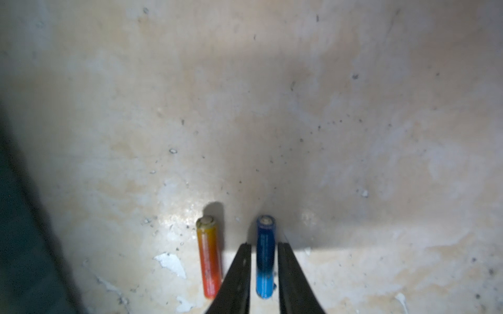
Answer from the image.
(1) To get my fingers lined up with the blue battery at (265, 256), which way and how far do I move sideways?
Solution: right 0.004 m
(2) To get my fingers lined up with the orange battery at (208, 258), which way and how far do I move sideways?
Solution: left 0.024 m
